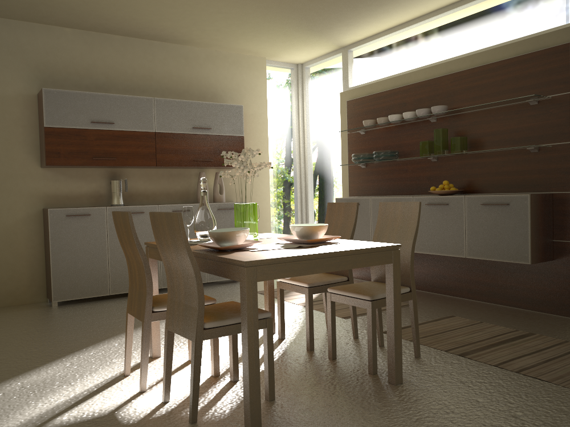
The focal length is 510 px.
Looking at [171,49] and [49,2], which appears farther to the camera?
[171,49]

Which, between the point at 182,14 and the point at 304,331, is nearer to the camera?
the point at 304,331

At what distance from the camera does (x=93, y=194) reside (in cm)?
574

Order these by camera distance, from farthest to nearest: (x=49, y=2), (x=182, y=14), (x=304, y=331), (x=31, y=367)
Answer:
(x=182, y=14) > (x=49, y=2) > (x=304, y=331) > (x=31, y=367)

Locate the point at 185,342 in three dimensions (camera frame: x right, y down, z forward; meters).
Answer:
(-0.75, 0.97, 3.80)

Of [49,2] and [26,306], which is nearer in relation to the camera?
[49,2]

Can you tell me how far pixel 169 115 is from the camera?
587 cm

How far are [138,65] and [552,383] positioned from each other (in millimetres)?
5284

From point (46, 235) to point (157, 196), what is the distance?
1340 millimetres

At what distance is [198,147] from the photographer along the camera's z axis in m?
6.07

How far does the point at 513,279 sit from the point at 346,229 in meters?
1.87

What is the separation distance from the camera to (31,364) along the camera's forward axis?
3379mm

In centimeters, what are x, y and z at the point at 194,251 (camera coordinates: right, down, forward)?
(-49, 21, 275)

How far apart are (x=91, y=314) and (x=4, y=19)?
3184 millimetres

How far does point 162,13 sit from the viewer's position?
523 centimetres

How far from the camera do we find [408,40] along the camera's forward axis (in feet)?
18.7

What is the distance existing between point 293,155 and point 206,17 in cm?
255

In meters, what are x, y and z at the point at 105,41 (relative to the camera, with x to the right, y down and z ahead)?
(-2.06, -1.97, 5.79)

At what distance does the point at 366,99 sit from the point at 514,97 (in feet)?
6.35

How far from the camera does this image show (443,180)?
518cm

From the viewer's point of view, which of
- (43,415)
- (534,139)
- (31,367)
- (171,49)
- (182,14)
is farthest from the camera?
(171,49)

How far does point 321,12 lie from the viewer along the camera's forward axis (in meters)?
5.30

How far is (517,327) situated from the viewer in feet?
13.0
